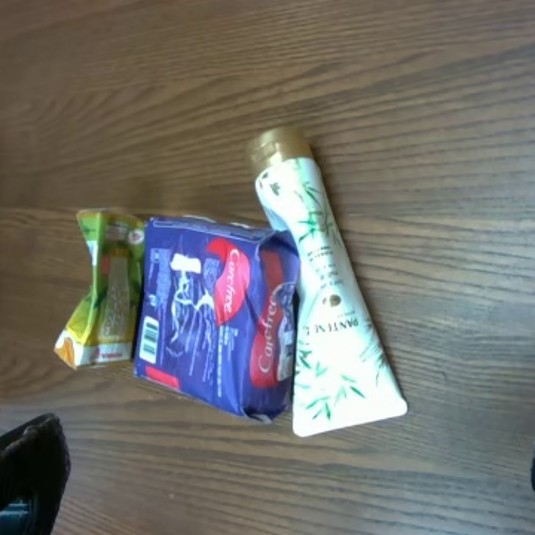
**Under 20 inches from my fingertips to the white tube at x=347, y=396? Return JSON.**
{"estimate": true}

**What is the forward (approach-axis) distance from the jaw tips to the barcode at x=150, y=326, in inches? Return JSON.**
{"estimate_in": 9.2}

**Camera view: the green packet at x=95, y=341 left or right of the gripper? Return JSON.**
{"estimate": "left"}

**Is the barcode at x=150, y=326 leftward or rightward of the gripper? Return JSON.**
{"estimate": "left"}

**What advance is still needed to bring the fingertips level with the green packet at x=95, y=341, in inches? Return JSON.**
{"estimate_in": 10.4}

